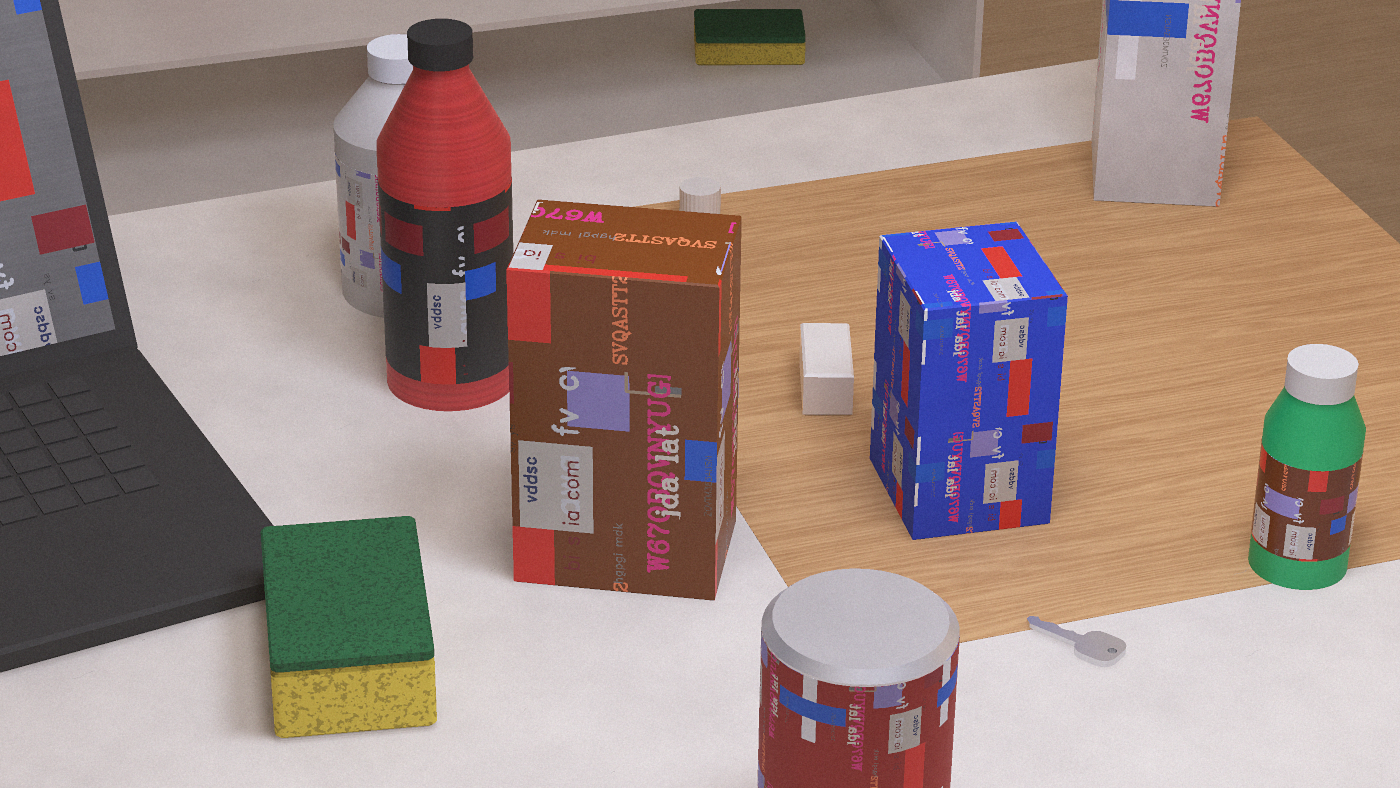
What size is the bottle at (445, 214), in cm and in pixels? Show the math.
Real size ≈ 19.0 cm
Opposite edges: (439, 19), (451, 410)
Apparent size = sqrt((451 - 439)^2 + (410 - 19)^2) = 391 px
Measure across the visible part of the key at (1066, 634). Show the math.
Real size ≈ 4.6 cm
Opposite edges: (1027, 619), (1122, 657)
Apparent size = sqrt((1122 - 1027)^2 + (657 - 619)^2) = 102 px
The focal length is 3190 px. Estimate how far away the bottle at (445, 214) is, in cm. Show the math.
Depth = focal length * real size / apparent size = 3190 * 19.0 / 391 = 155.0 cm
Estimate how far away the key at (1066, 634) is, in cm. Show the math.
Depth = focal length * real size / apparent size = 3190 * 4.6 / 102 = 143.9 cm
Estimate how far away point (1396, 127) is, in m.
3.85
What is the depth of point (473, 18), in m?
2.48
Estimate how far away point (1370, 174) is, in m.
3.74
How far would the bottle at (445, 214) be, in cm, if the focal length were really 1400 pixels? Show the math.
Depth = focal length * real size / apparent size = 1400 * 19.0 / 391 = 68.0 cm
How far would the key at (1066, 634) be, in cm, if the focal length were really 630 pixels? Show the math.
Depth = focal length * real size / apparent size = 630 * 4.6 / 102 = 28.4 cm
